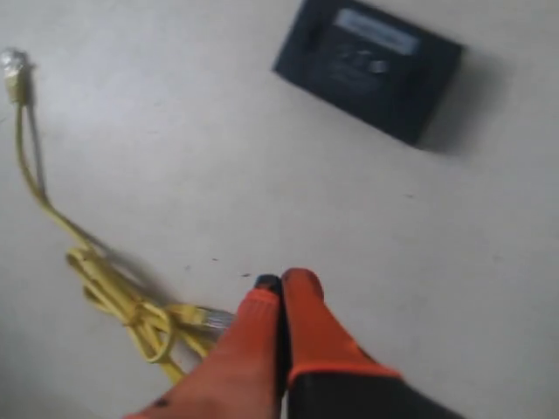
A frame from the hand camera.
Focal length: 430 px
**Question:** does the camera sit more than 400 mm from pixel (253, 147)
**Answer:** No.

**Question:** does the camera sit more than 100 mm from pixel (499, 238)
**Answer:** Yes.

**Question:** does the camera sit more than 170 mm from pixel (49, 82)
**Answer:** Yes.

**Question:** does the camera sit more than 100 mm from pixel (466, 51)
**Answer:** Yes.

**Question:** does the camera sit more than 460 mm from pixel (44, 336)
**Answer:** No.

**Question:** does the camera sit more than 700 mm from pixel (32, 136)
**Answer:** No.

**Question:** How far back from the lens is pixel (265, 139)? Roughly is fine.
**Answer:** ~257 mm.

